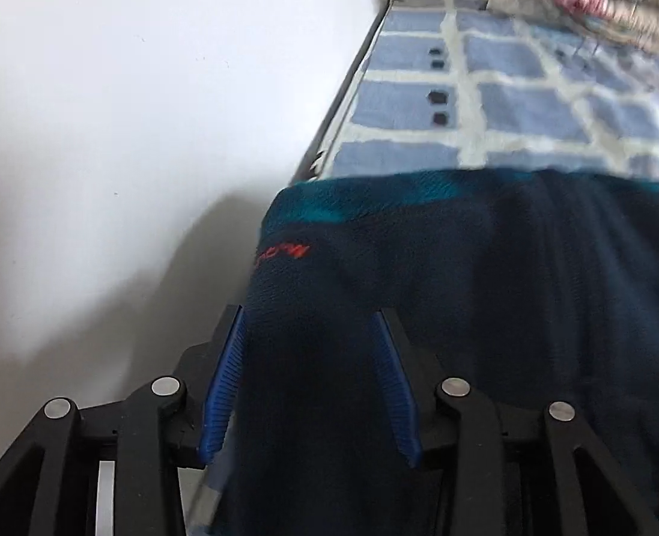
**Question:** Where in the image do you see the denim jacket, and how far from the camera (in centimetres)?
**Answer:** I can't answer that: there isn't a denim jacket in the photo.

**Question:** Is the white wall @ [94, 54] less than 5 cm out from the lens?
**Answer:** Nope.

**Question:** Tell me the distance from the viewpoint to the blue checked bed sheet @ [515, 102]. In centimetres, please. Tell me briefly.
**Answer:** Close to 35.8 cm.

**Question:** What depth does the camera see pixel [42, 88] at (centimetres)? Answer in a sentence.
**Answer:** Its depth is about 9.0 cm.

